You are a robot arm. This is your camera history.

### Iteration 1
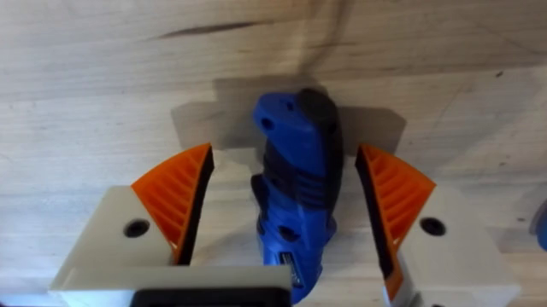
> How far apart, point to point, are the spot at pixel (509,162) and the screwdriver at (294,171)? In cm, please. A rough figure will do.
Somewhere around 14 cm.
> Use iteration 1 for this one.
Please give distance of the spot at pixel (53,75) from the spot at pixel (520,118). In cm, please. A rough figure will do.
Roughly 28 cm in a straight line.

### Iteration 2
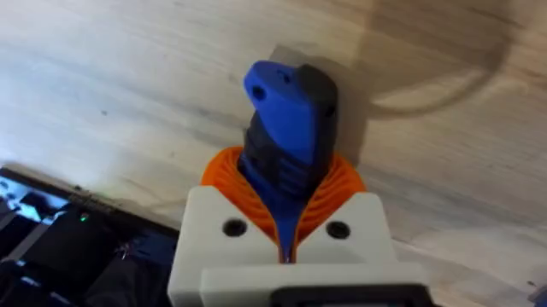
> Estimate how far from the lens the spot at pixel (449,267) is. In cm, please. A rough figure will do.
It's roughly 24 cm from the lens.
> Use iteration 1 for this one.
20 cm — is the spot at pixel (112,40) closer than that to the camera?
yes
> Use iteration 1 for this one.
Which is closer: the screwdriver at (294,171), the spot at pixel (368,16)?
The spot at pixel (368,16), it seems.
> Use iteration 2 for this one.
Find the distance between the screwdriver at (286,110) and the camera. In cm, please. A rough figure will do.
Approximately 16 cm.
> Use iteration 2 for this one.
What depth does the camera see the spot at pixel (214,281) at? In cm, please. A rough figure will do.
Around 10 cm.
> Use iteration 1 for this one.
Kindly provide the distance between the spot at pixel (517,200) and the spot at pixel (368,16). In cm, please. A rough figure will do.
approx 19 cm
